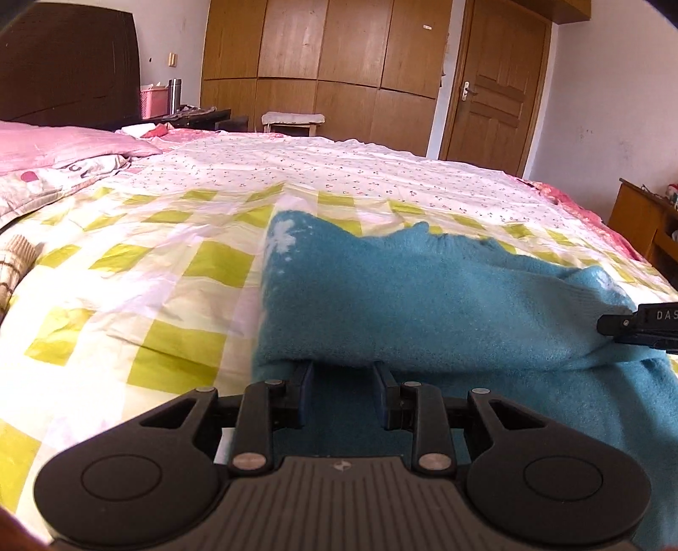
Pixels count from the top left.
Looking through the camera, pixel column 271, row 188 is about 0.464m away.
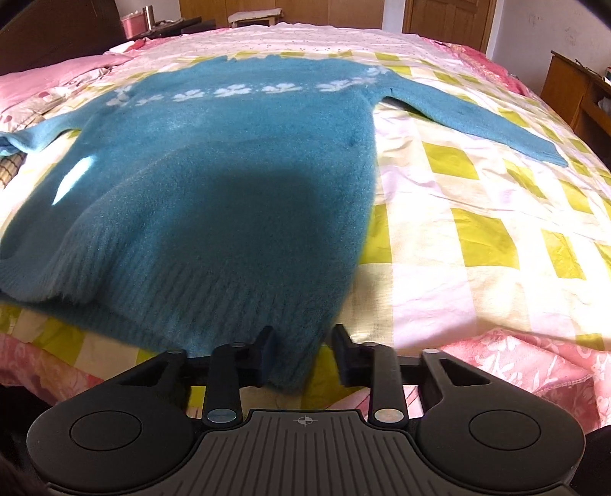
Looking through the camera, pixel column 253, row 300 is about 0.160m away.
